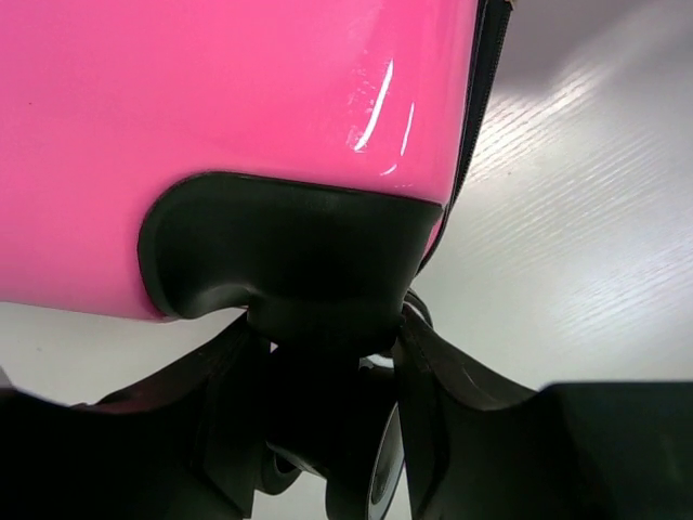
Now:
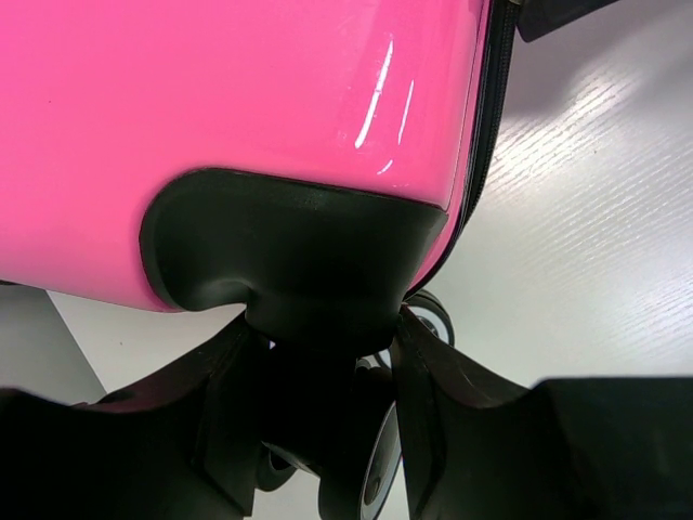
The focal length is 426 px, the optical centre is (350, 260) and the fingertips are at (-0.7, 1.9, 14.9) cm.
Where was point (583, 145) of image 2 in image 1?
[549, 133]
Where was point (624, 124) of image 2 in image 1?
[588, 114]
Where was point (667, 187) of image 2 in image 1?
[616, 182]
